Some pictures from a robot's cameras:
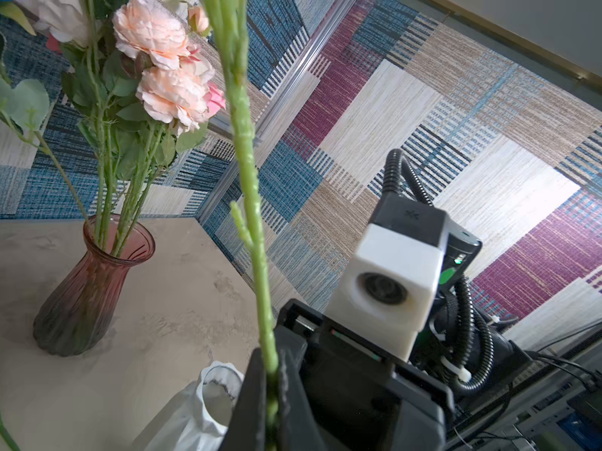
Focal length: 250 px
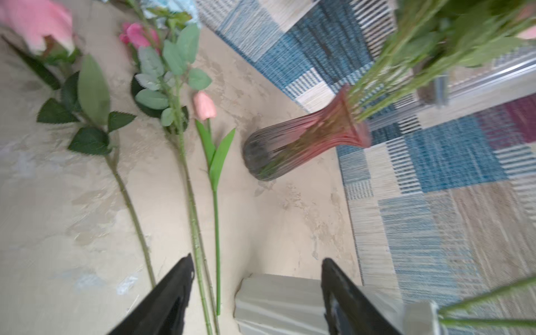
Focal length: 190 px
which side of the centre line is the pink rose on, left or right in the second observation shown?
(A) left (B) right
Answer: (A)
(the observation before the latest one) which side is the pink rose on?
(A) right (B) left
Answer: (B)
